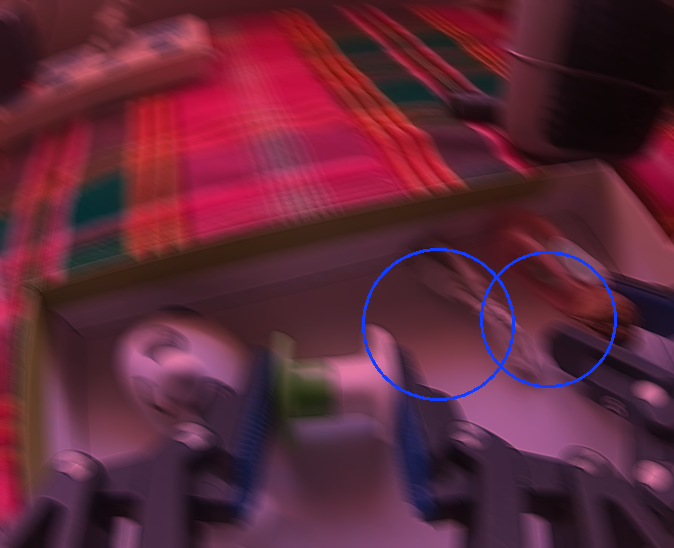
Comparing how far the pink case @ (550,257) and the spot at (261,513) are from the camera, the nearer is the spot at (261,513).
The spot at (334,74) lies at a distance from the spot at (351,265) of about 6.6 inches.
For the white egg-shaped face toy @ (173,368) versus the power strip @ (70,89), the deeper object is the power strip.
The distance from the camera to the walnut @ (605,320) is 4.7 inches.
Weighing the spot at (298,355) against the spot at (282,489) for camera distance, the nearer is the spot at (282,489).
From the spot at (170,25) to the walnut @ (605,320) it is 13.2 inches.
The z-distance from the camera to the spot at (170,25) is 9.8 inches.
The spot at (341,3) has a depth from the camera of 14.6 inches.
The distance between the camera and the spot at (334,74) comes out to 9.8 inches.
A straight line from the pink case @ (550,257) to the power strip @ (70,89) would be 11.6 inches long.
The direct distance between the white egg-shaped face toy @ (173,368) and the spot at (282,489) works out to 1.9 inches.
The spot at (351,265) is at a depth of 5.8 inches.
